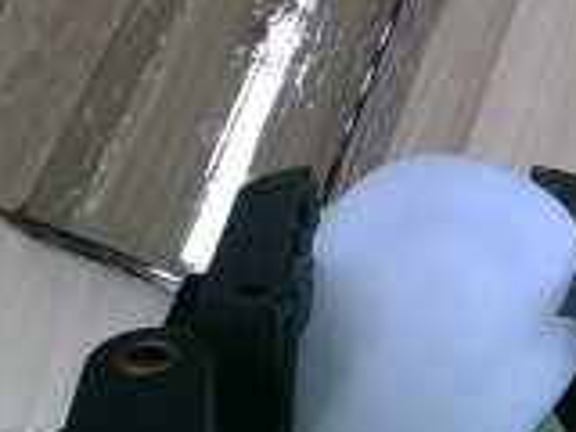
Q: Tell me how far into the scene the spot at pixel <77, 369> sits, measured from the camera. Measure in centimetres. Reply in plain English.
A: The z-distance from the camera to the spot at pixel <77, 369> is 34.8 centimetres.
Q: Tell me how far into the scene the spot at pixel <376, 300> sits, measured from the camera. Measure in centimetres. Reply in plain English.
A: The z-distance from the camera to the spot at pixel <376, 300> is 9.2 centimetres.
Q: Tell me how far into the scene the spot at pixel <156, 340> sits, measured from the camera. Measure in centimetres. Reply in plain English.
A: The z-distance from the camera to the spot at pixel <156, 340> is 7.5 centimetres.
Q: Tell me how far into the scene the spot at pixel <246, 63> sits, measured from the camera. Measure in centimetres. Reply in plain English.
A: The z-distance from the camera to the spot at pixel <246, 63> is 37.5 centimetres.
Q: Tell me how far into the scene the spot at pixel <466, 34> sits, measured from the camera. Measure in centimetres. Reply in plain English.
A: The z-distance from the camera to the spot at pixel <466, 34> is 35.9 centimetres.
Q: Tell me how far into the scene the spot at pixel <343, 383> sits, measured from the camera. Measure in centimetres. Reply in plain English.
A: The z-distance from the camera to the spot at pixel <343, 383> is 8.9 centimetres.
Q: How far is the spot at pixel <405, 5> from me, looking through this camera in centimetres? Reply in plain English.
A: Seen from the camera, the spot at pixel <405, 5> lies at a depth of 28.9 centimetres.
Q: Give me the direct distance from the spot at pixel <343, 383> to the spot at pixel <246, 63>. Measure in centimetres. Reply in plain English.
A: Going straight from the spot at pixel <343, 383> to the spot at pixel <246, 63> covers 30.2 centimetres.
